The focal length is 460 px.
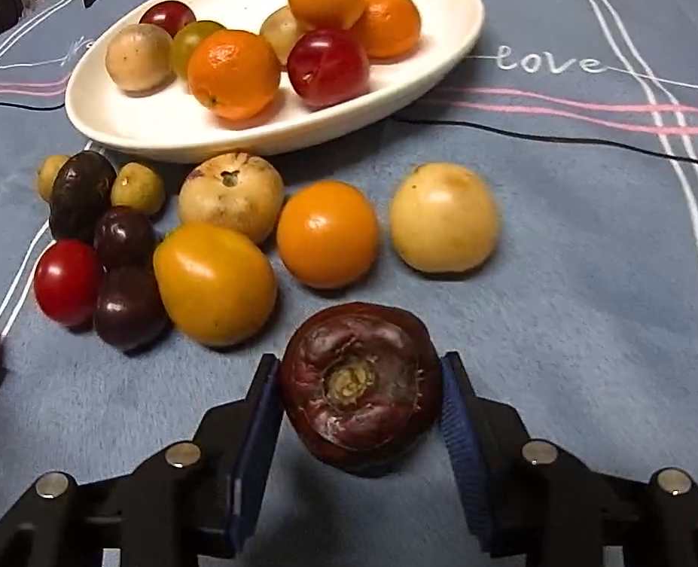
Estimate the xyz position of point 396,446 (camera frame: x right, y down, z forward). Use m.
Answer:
(0.011, 0.039, 0.107)

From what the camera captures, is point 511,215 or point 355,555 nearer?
point 355,555

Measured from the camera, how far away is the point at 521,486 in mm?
73

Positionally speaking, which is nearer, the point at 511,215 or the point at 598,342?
the point at 598,342

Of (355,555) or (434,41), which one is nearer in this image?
(355,555)

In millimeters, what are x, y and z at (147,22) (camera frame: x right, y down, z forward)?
(-134, -167, 246)

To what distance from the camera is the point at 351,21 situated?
201mm

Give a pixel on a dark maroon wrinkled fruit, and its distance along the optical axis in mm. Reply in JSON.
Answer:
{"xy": [361, 386], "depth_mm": 109}

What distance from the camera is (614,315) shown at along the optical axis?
0.465 feet

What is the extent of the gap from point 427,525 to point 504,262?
0.09 metres

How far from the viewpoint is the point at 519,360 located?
13.9 cm

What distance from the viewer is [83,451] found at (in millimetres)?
135

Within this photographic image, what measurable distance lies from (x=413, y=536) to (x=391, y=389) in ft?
0.15

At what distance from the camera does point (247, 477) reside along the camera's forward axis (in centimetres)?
7.9

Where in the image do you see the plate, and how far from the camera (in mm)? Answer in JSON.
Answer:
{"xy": [190, 141], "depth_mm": 169}

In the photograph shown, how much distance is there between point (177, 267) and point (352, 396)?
0.07m

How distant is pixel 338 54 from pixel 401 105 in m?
0.04

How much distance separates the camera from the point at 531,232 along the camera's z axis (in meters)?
0.17

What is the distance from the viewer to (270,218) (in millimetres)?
168
